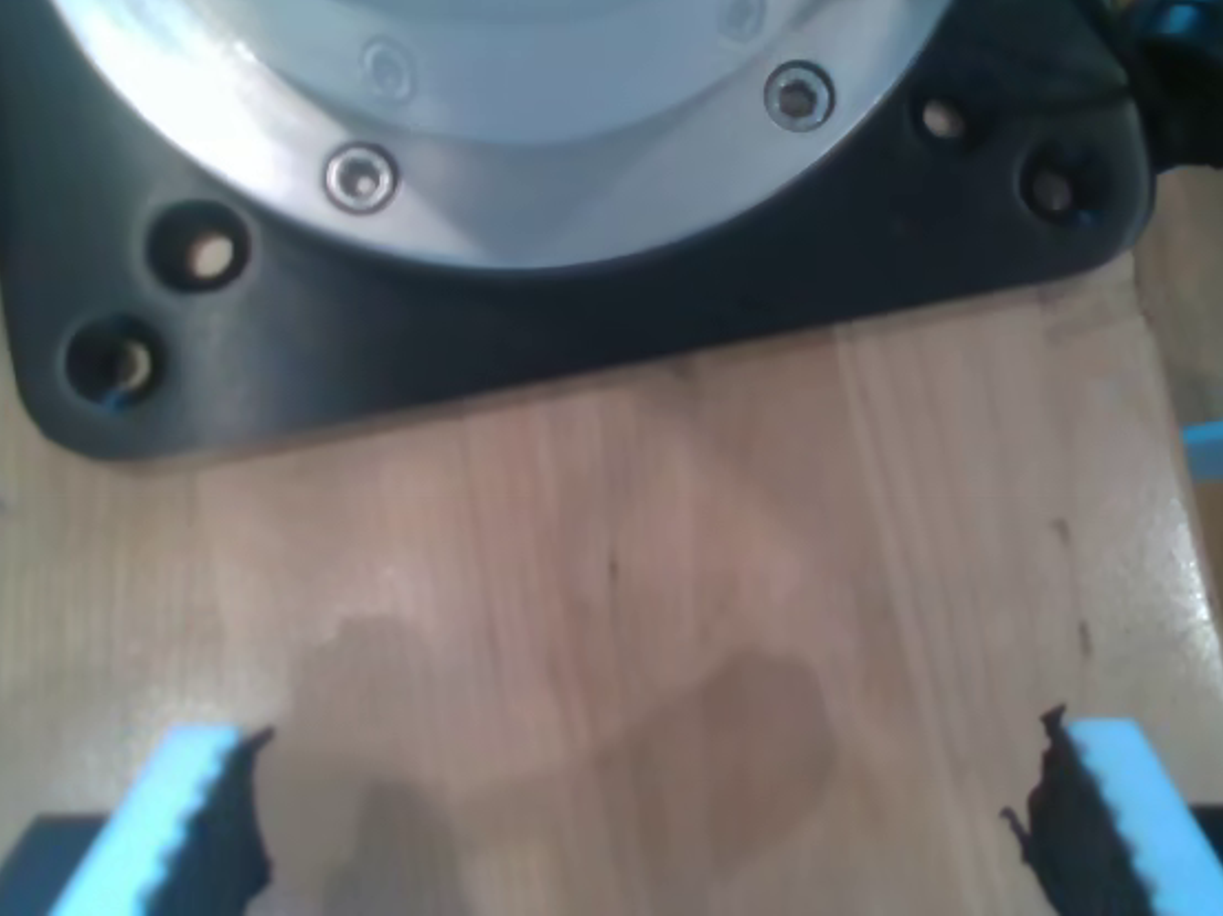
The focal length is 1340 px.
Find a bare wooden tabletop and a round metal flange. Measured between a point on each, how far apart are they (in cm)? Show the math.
Bare wooden tabletop: at (698, 563), depth ≈ 17.3 cm
Round metal flange: at (519, 36), depth ≈ 10.2 cm
Gap across the image ≈ 5.1 cm
Depth gap = 17.3 - 10.2 = 7.1 cm
Total distance = √(gap across the image² + depth gap²) = √(5.1² + 7.1²) = 8.7 cm
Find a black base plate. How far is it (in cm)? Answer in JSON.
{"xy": [630, 296], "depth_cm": 15.8}
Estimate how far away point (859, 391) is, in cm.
17.6
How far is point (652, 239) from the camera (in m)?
0.157
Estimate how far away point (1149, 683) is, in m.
0.175
